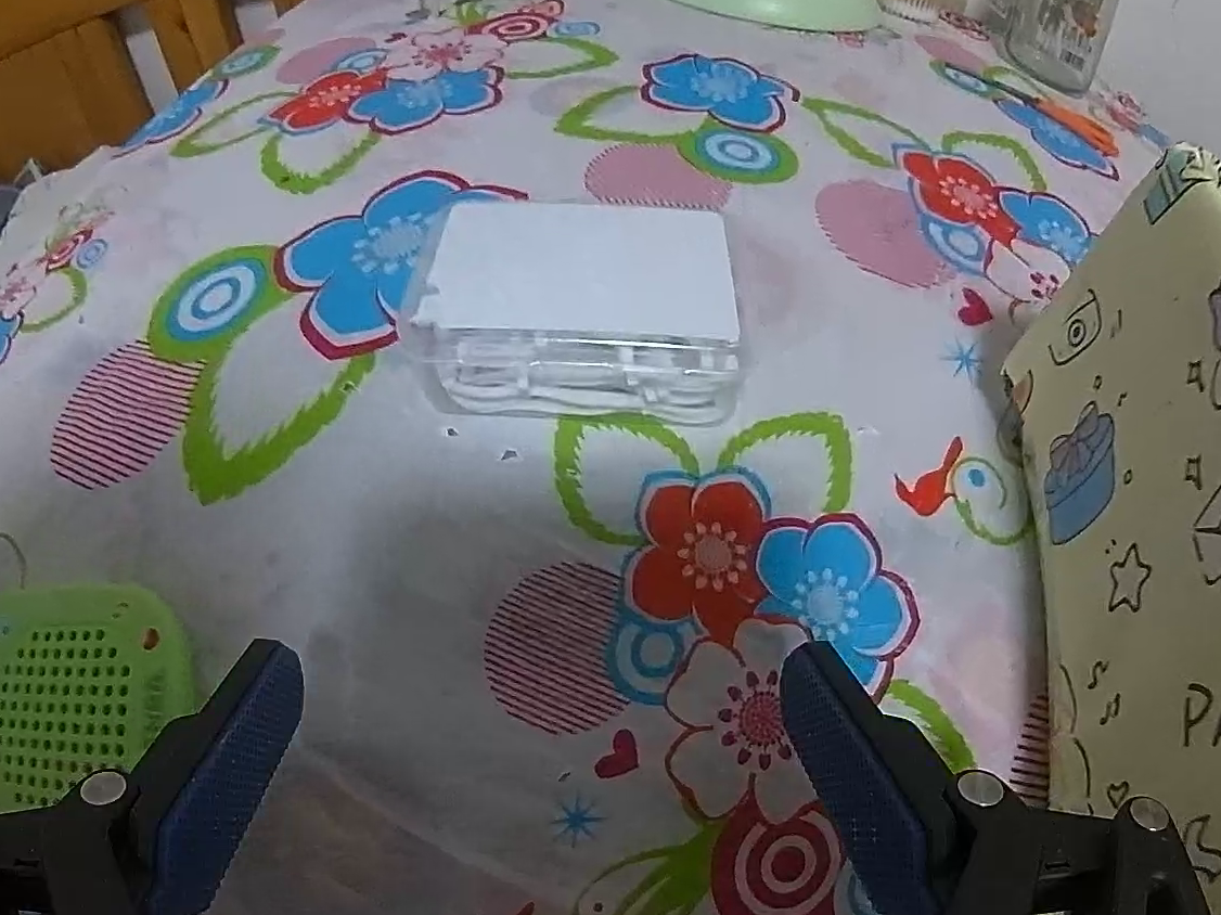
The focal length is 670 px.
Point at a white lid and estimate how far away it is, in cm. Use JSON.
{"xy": [583, 307], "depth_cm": 15.2}
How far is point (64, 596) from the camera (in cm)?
14.1
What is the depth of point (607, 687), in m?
0.13
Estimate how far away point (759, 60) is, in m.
0.29
